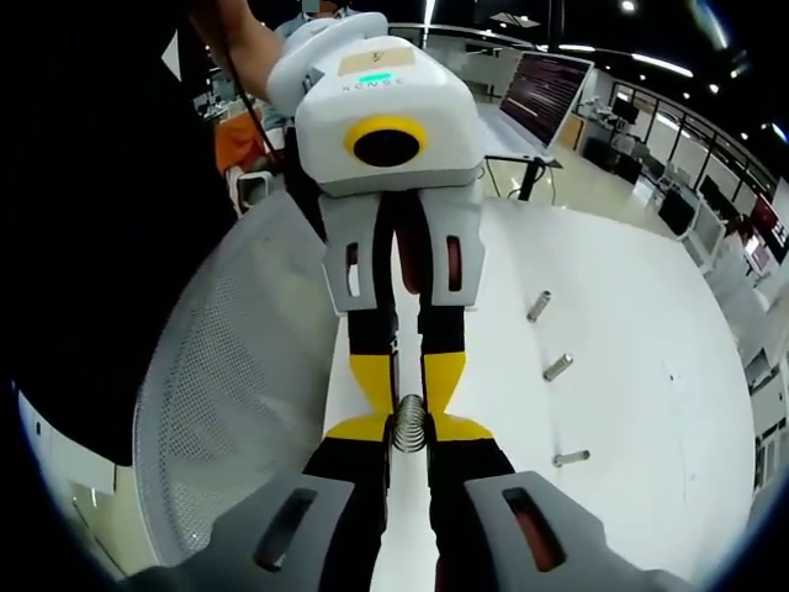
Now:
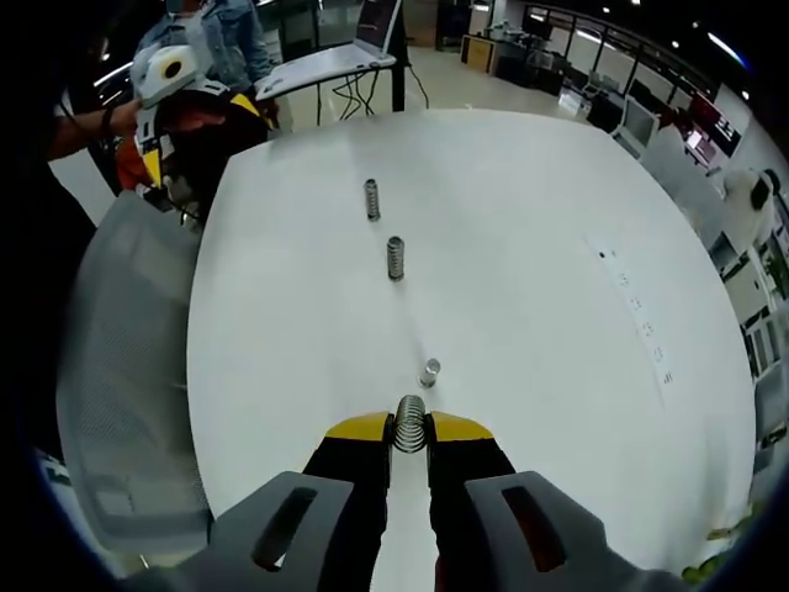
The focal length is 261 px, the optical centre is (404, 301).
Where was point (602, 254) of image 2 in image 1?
[671, 377]
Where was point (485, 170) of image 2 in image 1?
[605, 289]
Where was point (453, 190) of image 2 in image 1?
[585, 306]
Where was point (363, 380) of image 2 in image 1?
[516, 458]
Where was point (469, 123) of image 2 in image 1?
[590, 233]
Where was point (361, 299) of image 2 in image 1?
[522, 391]
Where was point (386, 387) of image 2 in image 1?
[531, 465]
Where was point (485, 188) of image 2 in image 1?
[605, 307]
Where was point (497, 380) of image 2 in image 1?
[597, 467]
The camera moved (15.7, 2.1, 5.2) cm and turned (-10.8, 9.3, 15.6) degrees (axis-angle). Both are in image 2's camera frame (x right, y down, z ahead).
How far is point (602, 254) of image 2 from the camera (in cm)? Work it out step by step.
In image 1: (671, 377)
Lens distortion: too large to triangulate
Estimated depth: about 30.4 cm
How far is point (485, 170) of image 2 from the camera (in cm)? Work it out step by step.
In image 1: (605, 289)
Lens distortion: too large to triangulate
Estimated depth: about 37.6 cm
